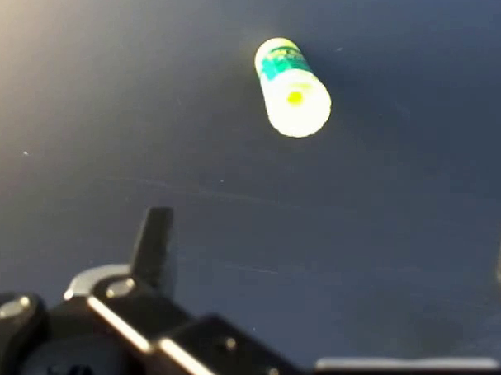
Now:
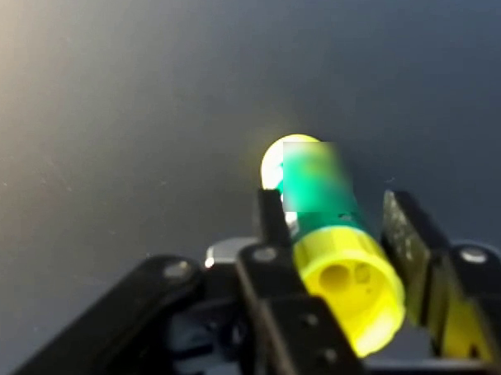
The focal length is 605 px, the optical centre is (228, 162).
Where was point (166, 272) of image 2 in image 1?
on the gripper
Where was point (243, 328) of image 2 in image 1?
on the gripper
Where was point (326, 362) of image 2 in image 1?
on the gripper
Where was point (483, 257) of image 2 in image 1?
on the gripper
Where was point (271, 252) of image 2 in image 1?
on the gripper
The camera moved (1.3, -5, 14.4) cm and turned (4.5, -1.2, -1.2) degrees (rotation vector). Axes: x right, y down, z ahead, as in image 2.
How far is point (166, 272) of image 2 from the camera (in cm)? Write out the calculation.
Match in image 1: it moves with the camera, so can't triangulate
Estimated depth ≈ 11.8 cm
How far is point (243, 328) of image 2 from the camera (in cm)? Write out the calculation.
Match in image 1: it moves with the camera, so can't triangulate
Estimated depth ≈ 12.0 cm
